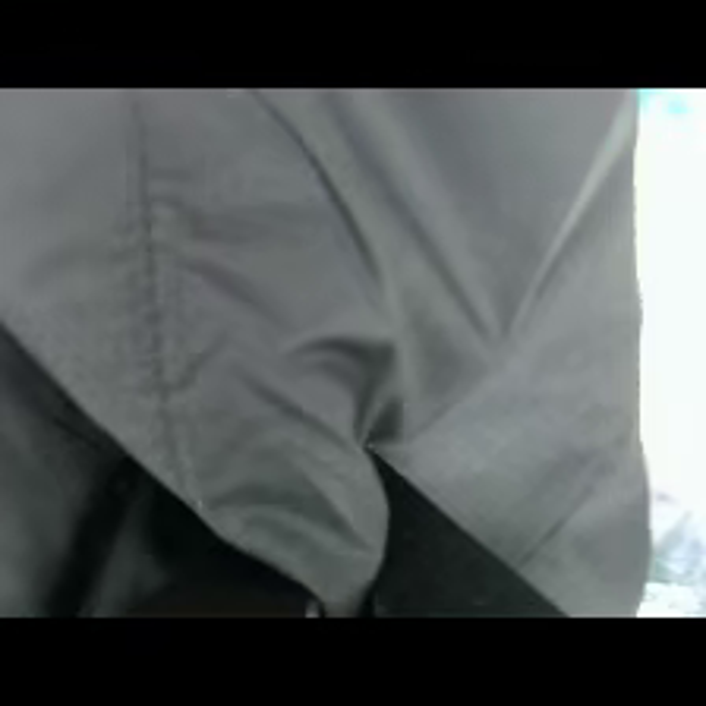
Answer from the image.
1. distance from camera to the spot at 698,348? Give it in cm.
Roughly 21.1 cm
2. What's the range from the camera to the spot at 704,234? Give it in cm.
Roughly 20.0 cm
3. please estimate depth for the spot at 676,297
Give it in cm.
Roughly 20.9 cm
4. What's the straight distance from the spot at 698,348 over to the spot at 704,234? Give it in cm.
Roughly 3.2 cm
